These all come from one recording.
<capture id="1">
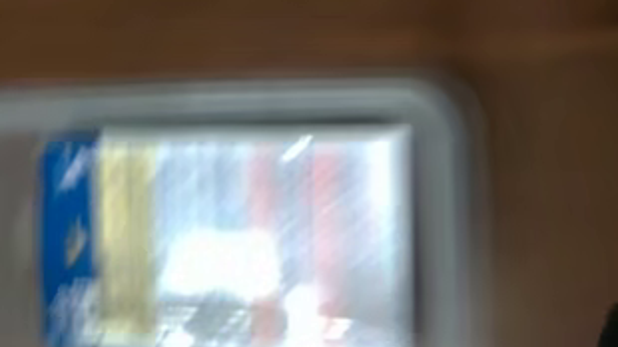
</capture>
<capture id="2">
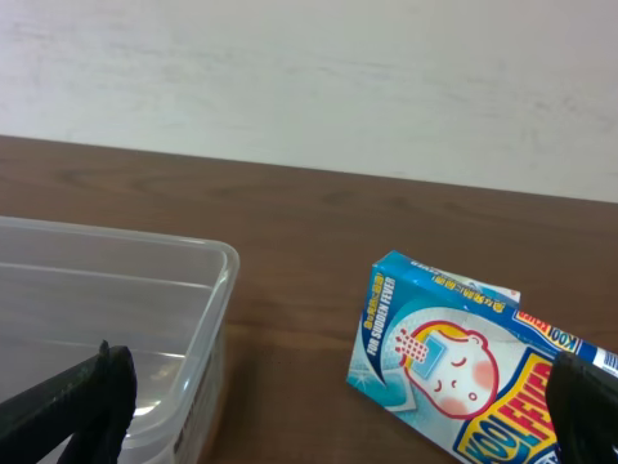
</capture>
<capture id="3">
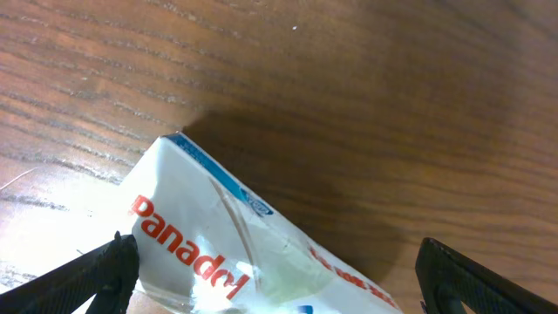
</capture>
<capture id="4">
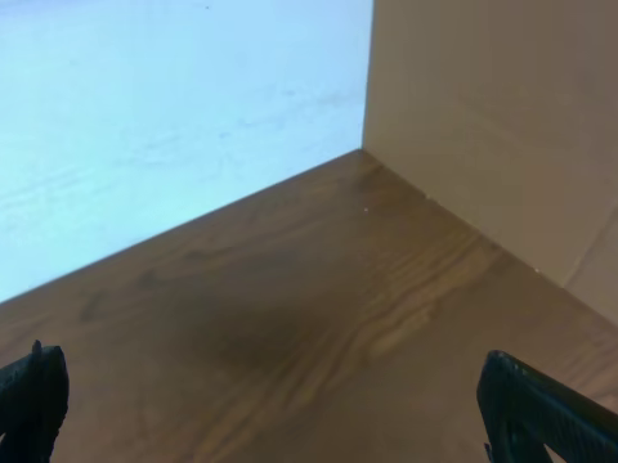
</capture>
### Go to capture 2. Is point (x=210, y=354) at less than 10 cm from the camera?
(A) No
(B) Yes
(A) No

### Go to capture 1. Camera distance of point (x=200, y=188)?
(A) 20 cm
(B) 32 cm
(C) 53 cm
(B) 32 cm

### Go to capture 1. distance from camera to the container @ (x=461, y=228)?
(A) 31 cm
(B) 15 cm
(A) 31 cm

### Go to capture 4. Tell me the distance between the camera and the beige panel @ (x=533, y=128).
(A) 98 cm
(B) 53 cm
(B) 53 cm

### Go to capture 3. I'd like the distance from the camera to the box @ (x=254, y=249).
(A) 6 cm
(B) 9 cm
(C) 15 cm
(B) 9 cm

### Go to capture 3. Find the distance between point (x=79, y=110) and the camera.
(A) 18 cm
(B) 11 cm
(B) 11 cm

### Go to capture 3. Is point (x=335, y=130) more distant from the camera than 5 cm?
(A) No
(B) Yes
(B) Yes

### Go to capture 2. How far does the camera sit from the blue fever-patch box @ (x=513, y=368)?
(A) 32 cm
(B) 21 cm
(B) 21 cm

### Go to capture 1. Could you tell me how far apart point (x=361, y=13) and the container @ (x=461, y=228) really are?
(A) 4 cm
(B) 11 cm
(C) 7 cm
(B) 11 cm

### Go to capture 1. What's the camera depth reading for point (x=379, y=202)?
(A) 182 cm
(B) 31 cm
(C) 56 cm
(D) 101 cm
(B) 31 cm

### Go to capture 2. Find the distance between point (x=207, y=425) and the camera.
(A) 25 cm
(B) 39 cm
(A) 25 cm

